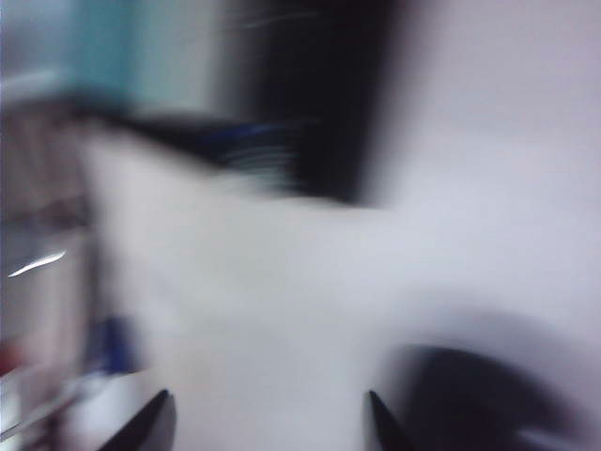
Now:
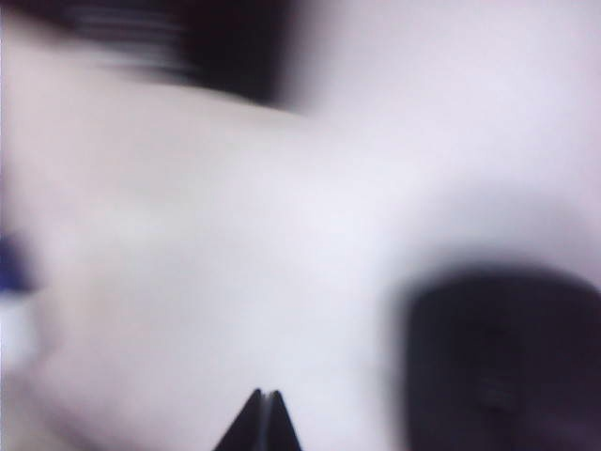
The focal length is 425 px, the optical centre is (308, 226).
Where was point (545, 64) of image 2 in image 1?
out of view
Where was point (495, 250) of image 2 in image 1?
[581, 327]
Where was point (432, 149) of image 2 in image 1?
[512, 238]
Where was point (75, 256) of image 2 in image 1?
[183, 333]
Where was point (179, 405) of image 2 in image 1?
out of view
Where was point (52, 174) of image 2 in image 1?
[167, 261]
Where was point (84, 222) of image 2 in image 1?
[194, 302]
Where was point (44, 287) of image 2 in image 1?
[152, 361]
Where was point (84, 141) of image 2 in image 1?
[198, 233]
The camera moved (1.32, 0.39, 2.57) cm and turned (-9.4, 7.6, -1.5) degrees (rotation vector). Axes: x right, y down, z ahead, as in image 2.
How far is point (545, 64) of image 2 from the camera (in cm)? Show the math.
Same point in image 1: out of view, so can't triangulate
Depth ≈ 10.8 cm
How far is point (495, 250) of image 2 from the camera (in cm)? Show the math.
Same point in image 1: (581, 327)
Lens distortion: small
Corrected for the turn = (581, 327) rotated by (9.4, -7.6, 1.5) degrees = (500, 257)
Disparity in y = 257 - 250 = 7 px, too small to triangulate
Depth ≈ 12.7 cm
